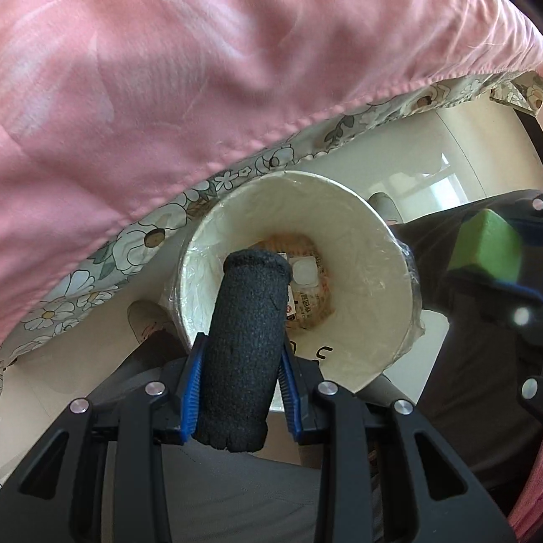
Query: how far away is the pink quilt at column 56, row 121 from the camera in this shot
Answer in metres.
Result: 0.062 metres
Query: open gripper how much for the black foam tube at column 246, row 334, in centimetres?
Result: 3.0 centimetres
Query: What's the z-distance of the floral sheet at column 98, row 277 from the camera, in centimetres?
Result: 20.6 centimetres
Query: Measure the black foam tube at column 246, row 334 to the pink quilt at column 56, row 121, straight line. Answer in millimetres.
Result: 111 millimetres
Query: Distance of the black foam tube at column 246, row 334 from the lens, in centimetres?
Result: 9.6 centimetres
